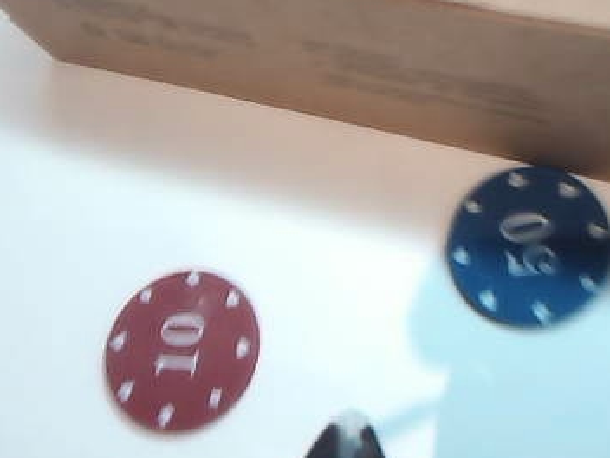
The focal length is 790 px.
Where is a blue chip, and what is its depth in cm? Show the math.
Location: (529, 247)
Edge pixels: (452, 282), (606, 213)
Size in the image = √((606 − 452)² + (282 − 213)²) = 169 px
Actual size ≈ 3.9 cm
Distance = focal length × actual size ÷ size in the image = 790 × 3.9 ÷ 169 = 18.2 cm
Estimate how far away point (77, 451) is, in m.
0.188
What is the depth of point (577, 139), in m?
0.170
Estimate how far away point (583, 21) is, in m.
0.130
